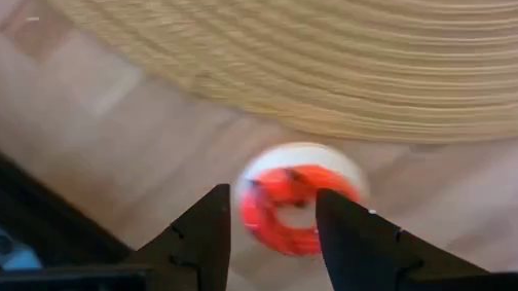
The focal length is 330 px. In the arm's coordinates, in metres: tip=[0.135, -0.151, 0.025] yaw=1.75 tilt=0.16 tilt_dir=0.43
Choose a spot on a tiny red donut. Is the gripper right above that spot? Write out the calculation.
Tiny red donut: pixel (284, 186)
Spot straight below the gripper: (269, 156)
Offset right in the image ≈ 0.005 m
Offset up in the image ≈ -0.010 m
Image right, in the arm's axes = (cos(yaw), sin(yaw)) = (cos(1.75), sin(1.75)) = (-0.178, 0.984)
Image up, in the arm's axes = (-sin(yaw), cos(yaw)) = (-0.984, -0.178)
Move = offset right * image right + offset up * image up = 0.005 * (-0.178, 0.984) + (-0.010) * (-0.984, -0.178) = (0.009, 0.007) m
New position = tip + move = (0.135, -0.151) + (0.009, 0.007) = (0.144, -0.144) m
Distance to move = sqrt(0.009^2 + 0.007^2) = 0.011 m
Lined up (within 0.02 m)? 0.011 < 0.02, so yes
